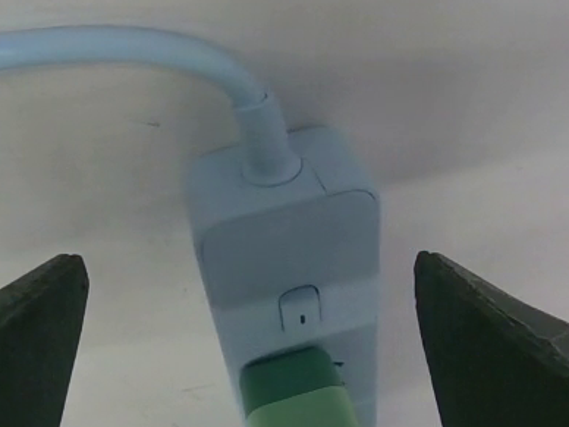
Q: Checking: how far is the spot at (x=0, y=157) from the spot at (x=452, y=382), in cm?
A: It's about 10.8 cm.
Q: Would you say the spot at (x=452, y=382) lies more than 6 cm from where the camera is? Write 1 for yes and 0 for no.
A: 1
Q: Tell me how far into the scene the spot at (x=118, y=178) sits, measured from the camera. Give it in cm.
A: Roughly 15.3 cm.
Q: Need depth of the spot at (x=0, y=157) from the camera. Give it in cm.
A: It's 14.0 cm away.
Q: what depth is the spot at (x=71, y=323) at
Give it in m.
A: It's about 0.135 m away.
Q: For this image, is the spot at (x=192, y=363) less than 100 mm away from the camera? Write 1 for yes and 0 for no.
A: 0
